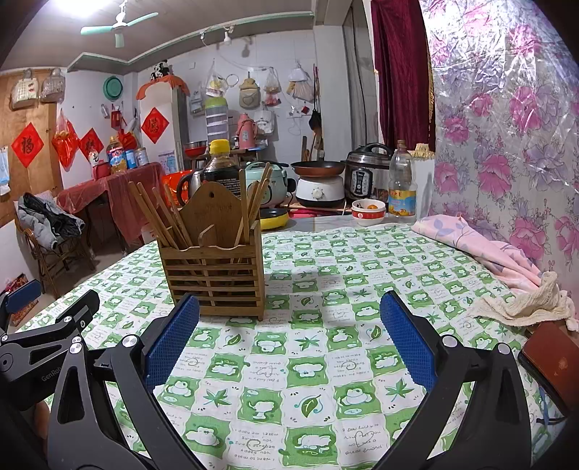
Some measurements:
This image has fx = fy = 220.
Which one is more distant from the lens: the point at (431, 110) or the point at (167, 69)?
The point at (167, 69) is deeper.
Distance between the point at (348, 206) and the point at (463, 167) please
They're about 554 mm apart.
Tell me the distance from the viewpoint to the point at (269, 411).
I'd estimate 160 mm.
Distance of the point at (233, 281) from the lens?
It's roughly 290 mm from the lens.
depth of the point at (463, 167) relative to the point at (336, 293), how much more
119 mm farther.
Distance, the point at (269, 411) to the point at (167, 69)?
Best guess: 2992 mm.
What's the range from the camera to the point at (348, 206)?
Roughly 970 mm.
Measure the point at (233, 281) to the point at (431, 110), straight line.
Approximately 744 mm.
